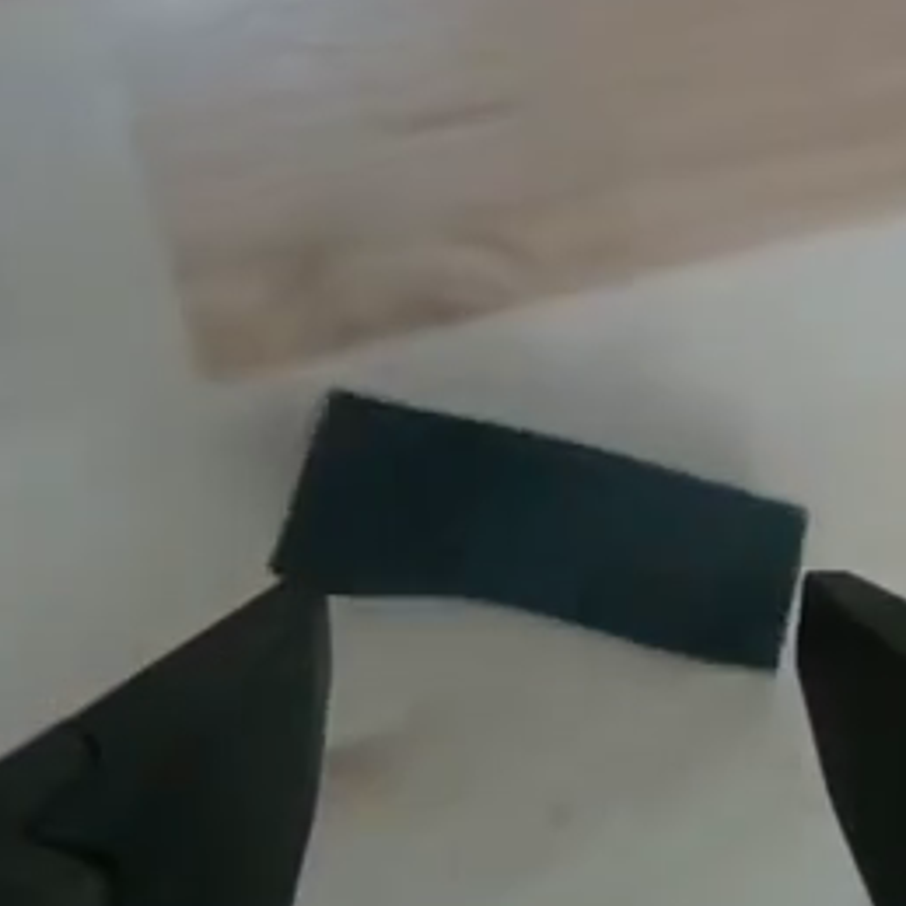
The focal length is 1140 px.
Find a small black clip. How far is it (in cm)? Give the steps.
Location: (536, 533)
Edges: (527, 612), (564, 441)
Apparent span = √((564 - 527)² + (612 - 441)²) = 175 px
True span ≈ 2.0 cm
Distance = focal length · true span / apparent span = 1140 · 2.0 / 175 = 13.0 cm
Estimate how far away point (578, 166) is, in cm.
12.8
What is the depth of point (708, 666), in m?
0.140
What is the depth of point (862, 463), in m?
0.140
